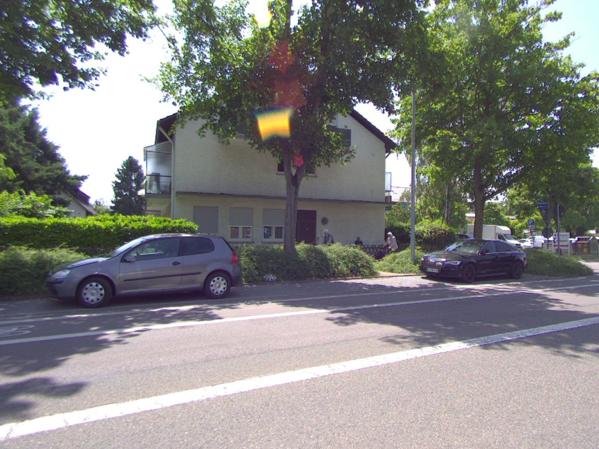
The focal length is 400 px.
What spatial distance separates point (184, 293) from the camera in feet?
32.2

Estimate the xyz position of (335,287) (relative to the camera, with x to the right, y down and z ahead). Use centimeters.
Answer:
(101, 169, 1115)

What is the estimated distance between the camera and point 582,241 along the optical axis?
3631cm

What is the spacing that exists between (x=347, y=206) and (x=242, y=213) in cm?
617

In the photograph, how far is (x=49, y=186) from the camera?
39631 millimetres

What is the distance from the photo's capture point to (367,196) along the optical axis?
2376cm

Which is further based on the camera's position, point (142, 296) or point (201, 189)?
point (201, 189)

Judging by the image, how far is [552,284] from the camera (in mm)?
12104

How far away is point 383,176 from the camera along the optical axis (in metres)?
24.1

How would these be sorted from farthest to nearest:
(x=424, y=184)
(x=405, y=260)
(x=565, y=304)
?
(x=424, y=184) → (x=405, y=260) → (x=565, y=304)

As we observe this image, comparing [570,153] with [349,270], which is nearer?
[349,270]

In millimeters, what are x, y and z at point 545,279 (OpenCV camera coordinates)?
(8605, 1839, 13824)

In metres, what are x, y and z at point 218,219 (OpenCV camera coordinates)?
(-4.11, -0.23, 20.62)

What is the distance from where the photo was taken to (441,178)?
24.1 metres

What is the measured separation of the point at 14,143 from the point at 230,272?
34493 millimetres

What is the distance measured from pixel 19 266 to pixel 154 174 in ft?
37.7

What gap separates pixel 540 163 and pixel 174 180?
17.2 meters

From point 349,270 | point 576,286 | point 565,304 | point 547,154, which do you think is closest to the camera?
point 565,304

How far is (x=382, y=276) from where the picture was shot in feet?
45.4

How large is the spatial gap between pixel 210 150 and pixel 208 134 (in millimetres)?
771

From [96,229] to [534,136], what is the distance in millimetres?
16831

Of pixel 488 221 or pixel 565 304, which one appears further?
pixel 488 221

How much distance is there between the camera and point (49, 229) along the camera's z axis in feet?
44.3
